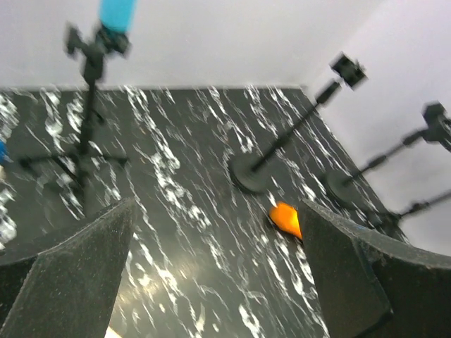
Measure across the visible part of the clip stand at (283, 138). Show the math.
Physical span ≈ 31.5 cm
Edges: (236, 186), (358, 64)
Span in pixels = √((358 - 236)² + (186 - 64)²) = 173 px
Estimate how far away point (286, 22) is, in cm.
66.8
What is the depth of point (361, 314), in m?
0.09
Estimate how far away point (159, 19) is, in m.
0.51
